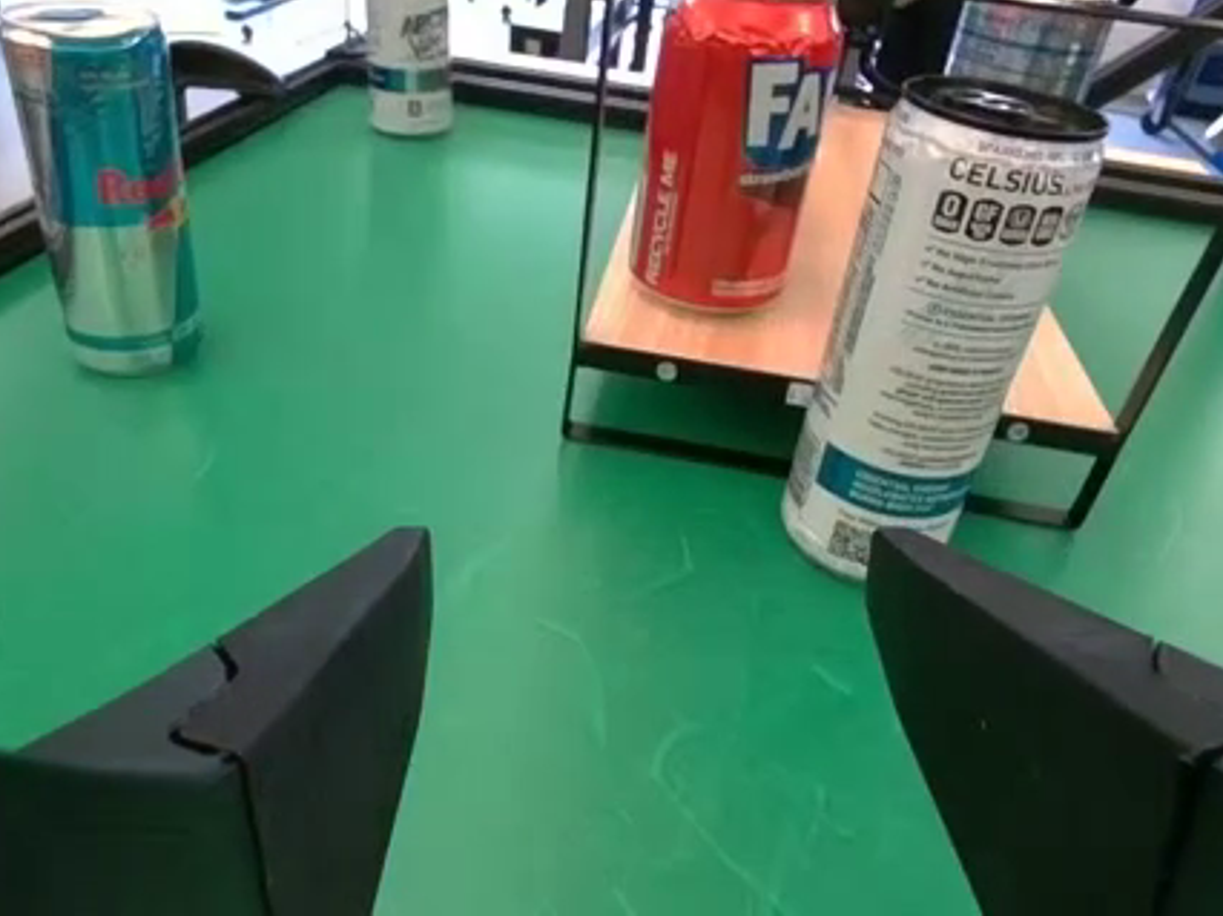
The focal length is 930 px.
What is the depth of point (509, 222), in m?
0.547
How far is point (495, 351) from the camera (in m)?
0.422
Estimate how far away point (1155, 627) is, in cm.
31.7
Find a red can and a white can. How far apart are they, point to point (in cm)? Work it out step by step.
Red can: pixel (750, 44), depth: about 30.8 cm
White can: pixel (406, 113), depth: about 63.6 cm
Gap across the image: about 18.9 cm
Depth gap = 63.6 - 30.8 = 32.8 cm
Distance = sqrt(gap across the image^2 + depth gap^2) = sqrt(18.9^2 + 32.8^2) = 37.9 cm
